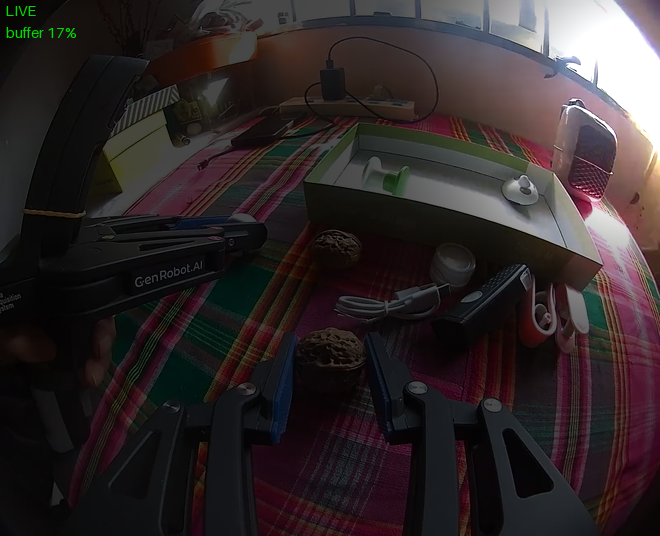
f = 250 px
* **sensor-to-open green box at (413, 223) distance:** 159 millimetres
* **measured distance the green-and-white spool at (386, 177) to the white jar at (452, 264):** 88 millimetres
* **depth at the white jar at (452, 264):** 135 millimetres
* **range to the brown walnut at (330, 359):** 101 millimetres
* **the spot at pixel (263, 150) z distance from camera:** 300 millimetres
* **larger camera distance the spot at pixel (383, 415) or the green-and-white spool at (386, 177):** the green-and-white spool at (386, 177)
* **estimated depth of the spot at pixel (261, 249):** 178 millimetres
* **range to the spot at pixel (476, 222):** 138 millimetres
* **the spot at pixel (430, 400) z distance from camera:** 70 millimetres
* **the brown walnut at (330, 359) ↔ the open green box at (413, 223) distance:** 105 millimetres
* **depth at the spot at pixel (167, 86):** 309 millimetres
